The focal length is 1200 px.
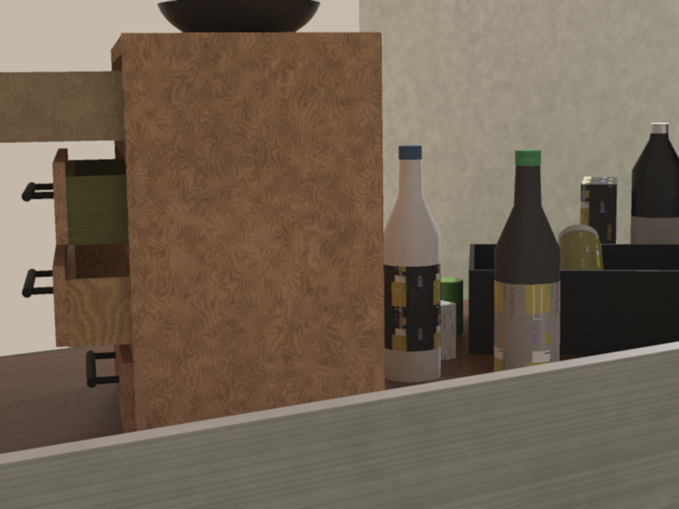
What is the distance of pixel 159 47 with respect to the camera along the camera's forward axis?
115.4 centimetres

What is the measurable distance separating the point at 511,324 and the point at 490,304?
31.0cm

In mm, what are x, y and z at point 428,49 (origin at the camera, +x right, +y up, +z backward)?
(502, 1163, -6790)

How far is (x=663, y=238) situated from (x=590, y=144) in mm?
4078

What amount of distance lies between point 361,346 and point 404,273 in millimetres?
302

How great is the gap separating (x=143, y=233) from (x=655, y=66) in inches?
191.60

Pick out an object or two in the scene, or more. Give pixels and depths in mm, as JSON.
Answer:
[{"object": "bowl", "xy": [238, 15], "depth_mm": 1258}]

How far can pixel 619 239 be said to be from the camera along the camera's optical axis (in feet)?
19.386

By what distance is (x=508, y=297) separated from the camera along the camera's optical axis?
1376 mm

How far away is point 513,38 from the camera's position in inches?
248.13

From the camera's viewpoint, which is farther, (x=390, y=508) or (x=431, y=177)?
(x=431, y=177)

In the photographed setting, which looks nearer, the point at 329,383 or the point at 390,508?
the point at 390,508

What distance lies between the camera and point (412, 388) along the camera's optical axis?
0.877 meters

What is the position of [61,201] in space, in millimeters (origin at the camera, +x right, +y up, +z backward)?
(-274, 52, -1179)

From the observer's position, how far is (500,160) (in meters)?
6.456

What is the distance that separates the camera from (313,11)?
1.319 metres

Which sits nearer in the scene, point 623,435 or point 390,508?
point 390,508

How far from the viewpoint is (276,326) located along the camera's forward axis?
1214 millimetres
